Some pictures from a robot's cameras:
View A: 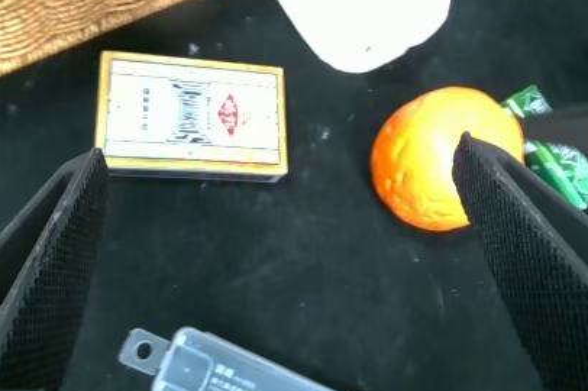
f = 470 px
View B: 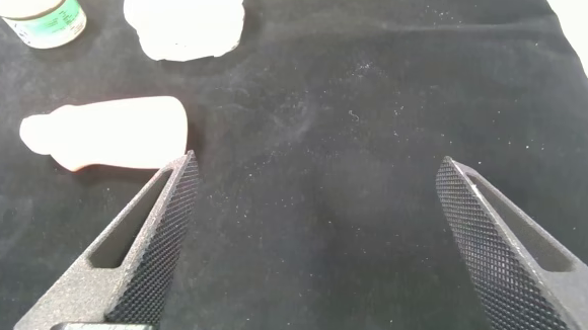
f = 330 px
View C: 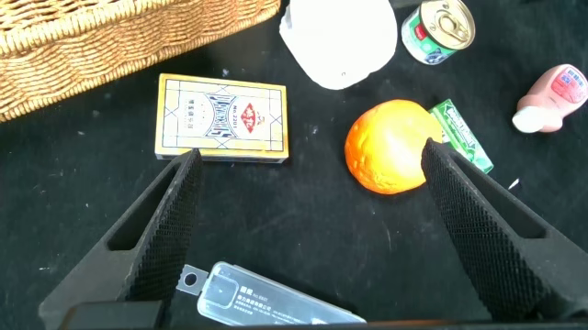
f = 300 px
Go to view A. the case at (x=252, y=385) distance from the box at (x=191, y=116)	13.3 centimetres
